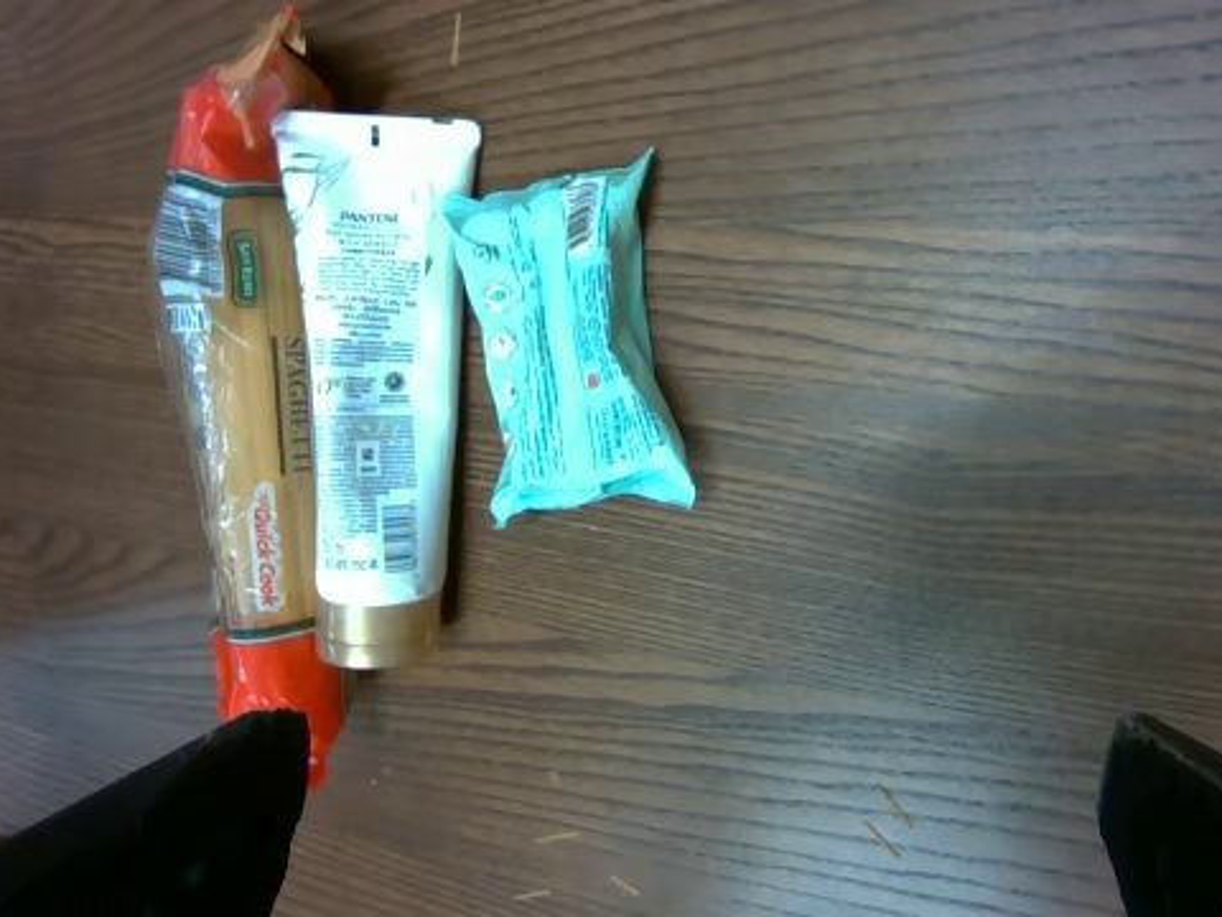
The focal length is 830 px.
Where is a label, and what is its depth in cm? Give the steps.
Position in the image: (260, 508)
Opposite edges: (260, 482), (270, 609)
Size in the image = sqrt((270 - 260)^2 + (609 - 482)^2) = 127 px
Physical size: about 5.0 cm
Depth = focal length * physical size / size in the image = 830 * 5.0 / 127 = 32.7 cm
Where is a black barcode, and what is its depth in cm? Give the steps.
Position in the image: (187, 250)
Opposite edges: (188, 189), (188, 281)
Size in the image = 281 - 189 = 92 px
Physical size: about 3.4 cm
Depth = focal length * physical size / size in the image = 830 * 3.4 / 92 = 30.7 cm
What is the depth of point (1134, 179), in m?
0.251
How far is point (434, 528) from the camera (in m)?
0.327
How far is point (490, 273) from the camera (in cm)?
30.8
